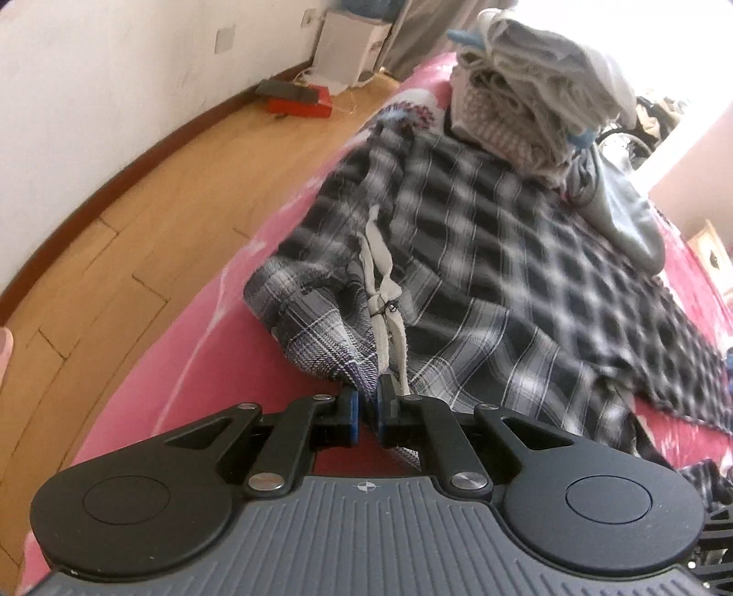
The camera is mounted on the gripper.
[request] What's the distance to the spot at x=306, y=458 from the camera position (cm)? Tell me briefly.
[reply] Close to 7 centimeters.
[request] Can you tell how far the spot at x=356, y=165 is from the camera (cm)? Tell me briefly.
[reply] About 31 centimeters from the camera.
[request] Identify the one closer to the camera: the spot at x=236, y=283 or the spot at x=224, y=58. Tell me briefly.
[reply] Looks like the spot at x=236, y=283.
